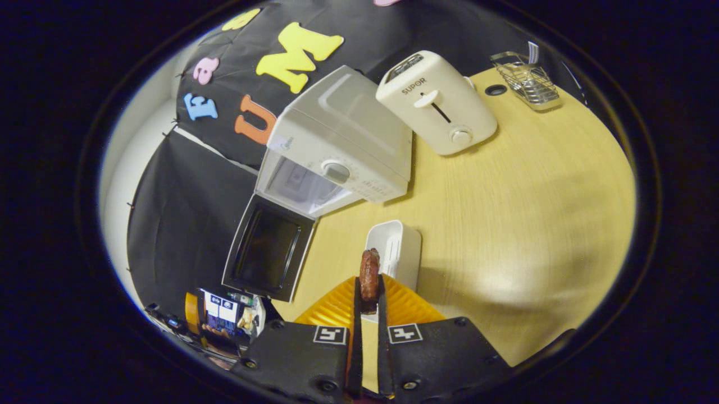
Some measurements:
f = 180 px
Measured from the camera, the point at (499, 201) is 18 cm away.
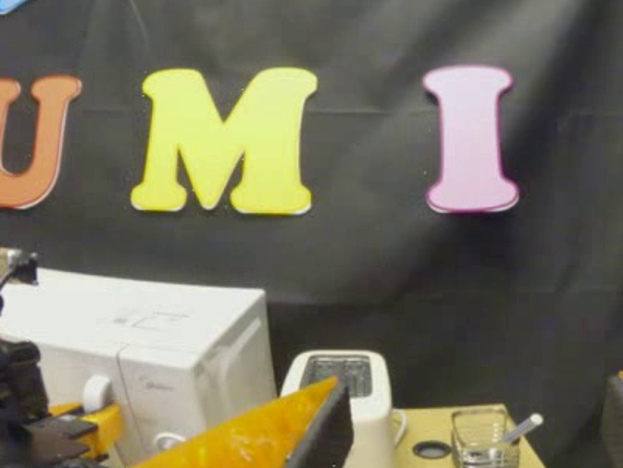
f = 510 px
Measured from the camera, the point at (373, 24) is 88 cm away.
